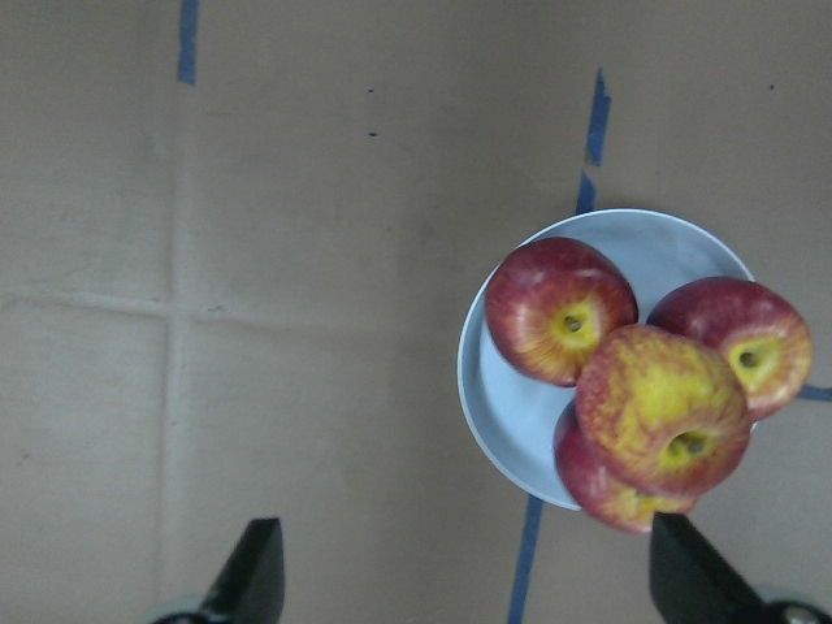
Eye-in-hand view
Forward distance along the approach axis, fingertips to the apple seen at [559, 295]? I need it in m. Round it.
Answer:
0.13 m.
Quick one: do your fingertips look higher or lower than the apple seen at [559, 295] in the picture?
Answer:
Lower.
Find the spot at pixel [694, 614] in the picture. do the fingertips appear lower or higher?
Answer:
Higher.
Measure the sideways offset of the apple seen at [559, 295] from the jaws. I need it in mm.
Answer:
Right 54 mm.
